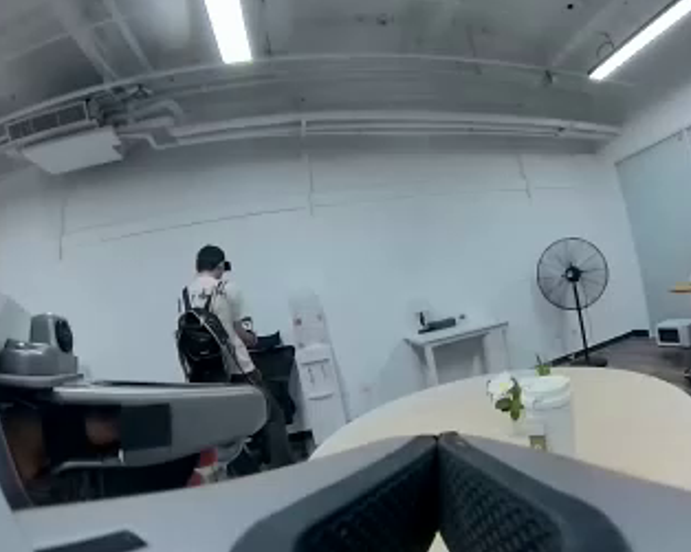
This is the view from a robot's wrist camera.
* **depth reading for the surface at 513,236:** 3.21m.
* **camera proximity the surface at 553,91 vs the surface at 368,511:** The surface at 368,511.
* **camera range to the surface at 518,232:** 3.22m.
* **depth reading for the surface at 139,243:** 2.98m.
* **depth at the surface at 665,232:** 2.60m.
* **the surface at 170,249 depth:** 2.99m.
